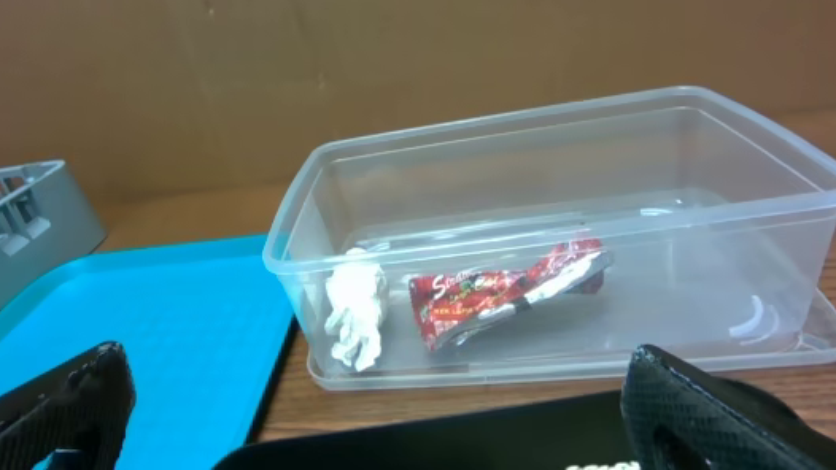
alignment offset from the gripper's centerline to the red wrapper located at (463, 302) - 4.9 cm right and 11.5 cm down
